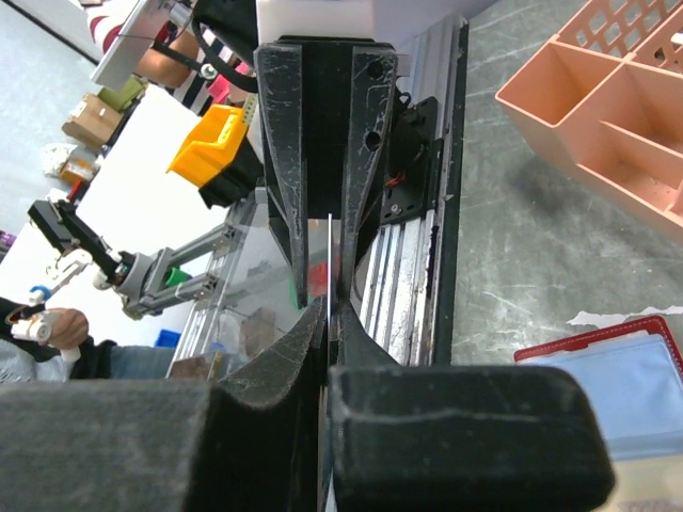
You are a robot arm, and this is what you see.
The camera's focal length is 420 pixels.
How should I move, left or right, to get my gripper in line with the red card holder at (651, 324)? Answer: right
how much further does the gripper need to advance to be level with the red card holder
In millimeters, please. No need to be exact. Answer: 57 millimetres
